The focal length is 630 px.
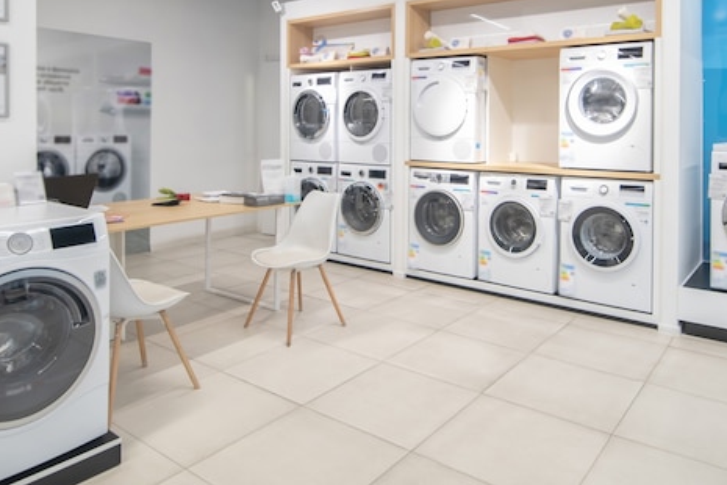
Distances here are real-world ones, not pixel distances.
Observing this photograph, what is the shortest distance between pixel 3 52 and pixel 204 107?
4575 mm

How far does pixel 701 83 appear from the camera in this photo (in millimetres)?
4626

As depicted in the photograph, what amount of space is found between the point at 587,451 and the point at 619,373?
3.17 ft

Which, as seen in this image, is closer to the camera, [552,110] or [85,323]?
[85,323]

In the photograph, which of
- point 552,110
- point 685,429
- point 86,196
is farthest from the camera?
point 552,110

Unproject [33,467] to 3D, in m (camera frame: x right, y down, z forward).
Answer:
(-1.14, 0.77, 2.18)

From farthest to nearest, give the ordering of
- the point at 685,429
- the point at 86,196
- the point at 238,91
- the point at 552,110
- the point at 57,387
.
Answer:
the point at 238,91, the point at 552,110, the point at 86,196, the point at 685,429, the point at 57,387

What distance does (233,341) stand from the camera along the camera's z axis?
3.81m

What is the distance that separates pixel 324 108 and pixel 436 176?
1.38 metres

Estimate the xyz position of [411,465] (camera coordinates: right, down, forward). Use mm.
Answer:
(187, 859, 2449)

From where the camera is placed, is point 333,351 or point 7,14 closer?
point 7,14

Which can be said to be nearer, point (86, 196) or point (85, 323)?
point (85, 323)

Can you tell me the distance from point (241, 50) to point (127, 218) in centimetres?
455

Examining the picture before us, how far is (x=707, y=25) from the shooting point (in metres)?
4.59

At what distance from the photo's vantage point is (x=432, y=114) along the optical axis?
5048 millimetres

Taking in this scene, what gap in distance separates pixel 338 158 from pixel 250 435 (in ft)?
11.5

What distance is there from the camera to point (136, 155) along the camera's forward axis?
641 centimetres

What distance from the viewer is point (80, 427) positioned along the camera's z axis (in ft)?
7.52

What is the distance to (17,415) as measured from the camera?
2108 millimetres

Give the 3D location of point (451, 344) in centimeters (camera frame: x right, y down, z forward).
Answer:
(53, 62, 381)

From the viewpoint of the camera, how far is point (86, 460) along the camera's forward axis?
231 cm

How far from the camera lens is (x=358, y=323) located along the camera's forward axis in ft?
13.8

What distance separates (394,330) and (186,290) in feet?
6.07
